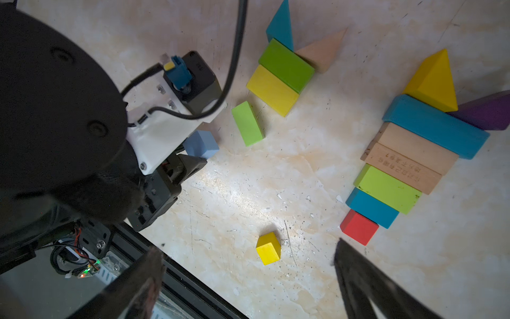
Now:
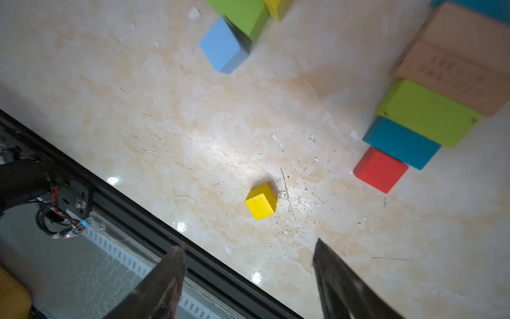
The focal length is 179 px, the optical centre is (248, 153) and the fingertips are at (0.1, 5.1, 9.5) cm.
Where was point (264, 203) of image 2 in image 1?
[271, 250]
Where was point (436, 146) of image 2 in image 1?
[396, 212]
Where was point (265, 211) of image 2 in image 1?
[272, 257]
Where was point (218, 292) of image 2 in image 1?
out of view
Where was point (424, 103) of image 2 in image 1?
[384, 182]
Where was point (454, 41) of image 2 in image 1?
[398, 145]
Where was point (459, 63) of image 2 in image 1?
[403, 159]
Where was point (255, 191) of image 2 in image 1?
[263, 238]
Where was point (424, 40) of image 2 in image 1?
[380, 143]
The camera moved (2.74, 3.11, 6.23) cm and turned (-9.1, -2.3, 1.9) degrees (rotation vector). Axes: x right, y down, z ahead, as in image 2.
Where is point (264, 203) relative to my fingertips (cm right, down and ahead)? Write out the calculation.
In image 1: (271, 250)
Lens distortion: small
Corrected for the turn = (271, 250) rotated by (9.1, 2.3, -1.9) degrees = (279, 215)
Disparity in x = 279 - 264 = 15 px
Pixels from centre = 279 - 248 = 31 px
Depth = (focal length * move right - pixels from centre * move ahead) / disparity = (179 * 2.74 - 31 * 6.23) / 15 = (490.46 - 193.13) / 15 = 297.33 / 15 = 19.8 cm
Right of the camera ~ 1.7 cm
Down from the camera ~ 5.2 cm
Offset = (right, down, depth) - fingertips = (1.7, 5.2, 19.8) - (0.1, 5.1, 9.5) = (1.6, 0.1, 10.3) cm
Would the fingertips close on that exact spot? no
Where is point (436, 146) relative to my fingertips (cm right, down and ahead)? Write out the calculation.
In image 1: (396, 212)
Lens distortion: small
Corrected for the turn = (396, 212) rotated by (9.1, 2.3, -1.9) degrees = (404, 178)
Disparity in x = 404 - 436 = -32 px
Pixels from centre = 404 - 248 = 156 px
Depth = (focal length * move right - pixels from centre * move ahead) / disparity = (179 * 2.74 - 156 * 6.23) / (-32) = (490.46 - 971.88) / (-32) = -481.42 / (-32) = 15.0 cm
Right of the camera = (x - centre x) * depth / focal length = (436 - 248) * 15.0 / 179 = 15.8 cm
Down from the camera = (y - centre y) * depth / focal length = (146 - 153) * 15.0 / 179 = -0.6 cm
Offset = (right, down, depth) - fingertips = (15.8, -0.6, 15.0) - (0.1, 5.1, 9.5) = (15.7, -5.7, 5.5) cm
Would the fingertips close on that exact spot? no
